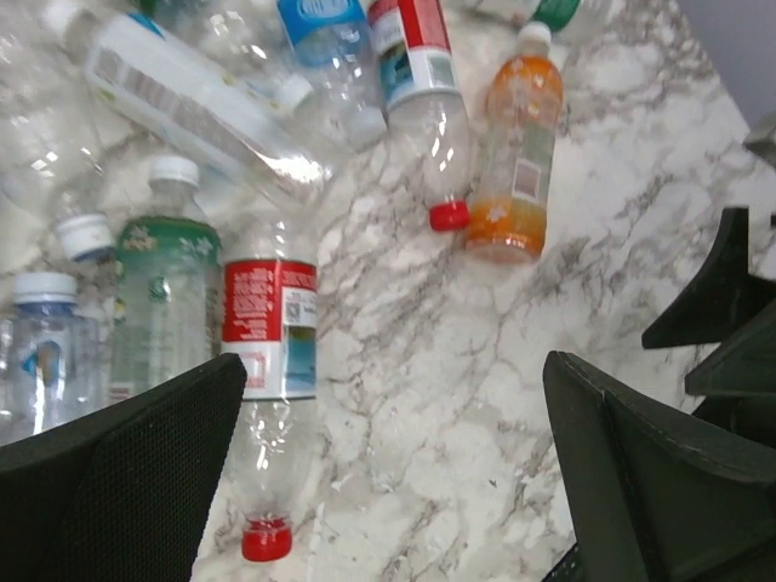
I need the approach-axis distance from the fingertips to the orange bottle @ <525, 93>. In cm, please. 32.8
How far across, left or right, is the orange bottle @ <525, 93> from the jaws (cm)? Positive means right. 10.0
